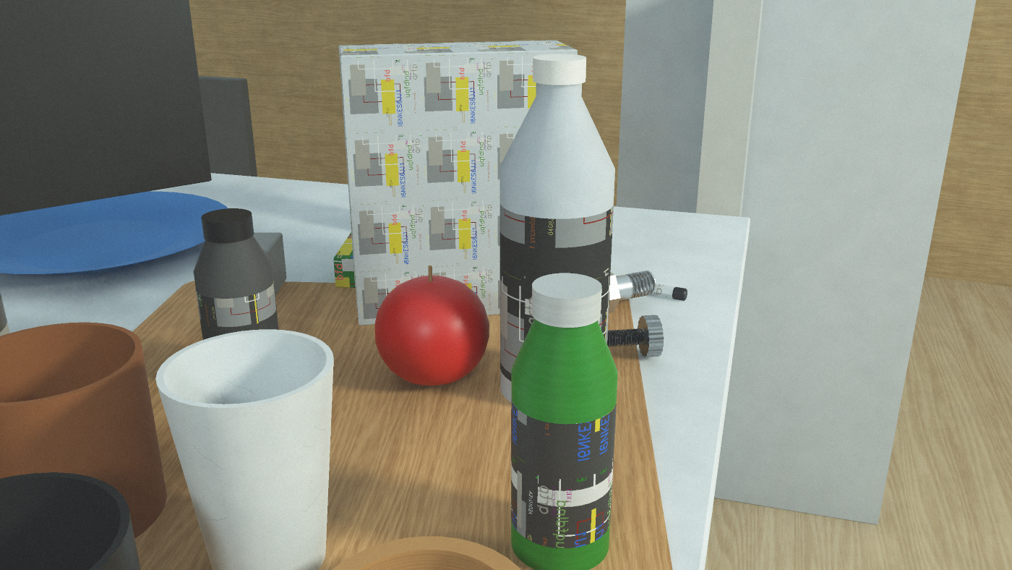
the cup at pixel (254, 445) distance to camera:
36.0 centimetres
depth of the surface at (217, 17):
376.8 centimetres
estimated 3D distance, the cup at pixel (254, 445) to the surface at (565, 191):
22.4 centimetres
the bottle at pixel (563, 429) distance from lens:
38.2 centimetres
